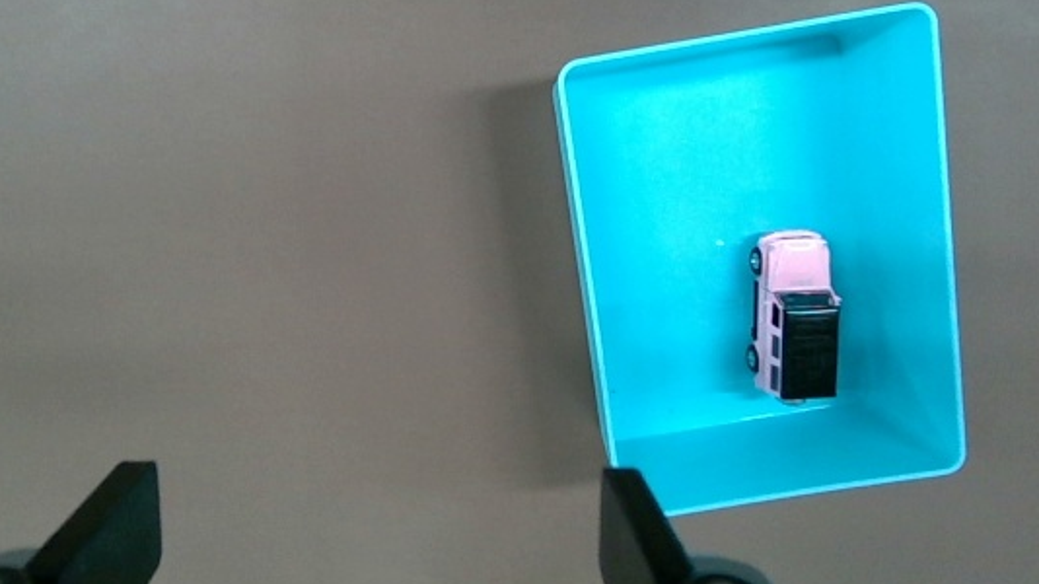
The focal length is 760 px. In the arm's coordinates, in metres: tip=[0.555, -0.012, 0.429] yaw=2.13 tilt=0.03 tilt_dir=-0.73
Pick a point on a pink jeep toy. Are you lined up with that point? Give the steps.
Pink jeep toy: at (792, 353)
Spot straight below the gripper: (432, 221)
Offset right in the picture ≈ 0.252 m
Offset up in the picture ≈ -0.087 m
Picture right, in the arm's axes = (cos(yaw), sin(yaw)) = (cos(2.13), sin(2.13)) = (-0.531, 0.848)
Picture up, in the arm's axes = (-sin(yaw), cos(yaw)) = (-0.848, -0.531)
Move = offset right × picture right + offset up × picture up = 0.252 × (-0.531, 0.848) + (-0.087) × (-0.848, -0.531) = (-0.060, 0.260) m
Goal = tip + move = (0.555, -0.012) + (-0.060, 0.260) = (0.495, 0.248) m
Distance to move = √((-0.060)² + 0.260²) = 0.267 m
Lined up (within 0.02 m)? 0.267 ≥ 0.02, so no
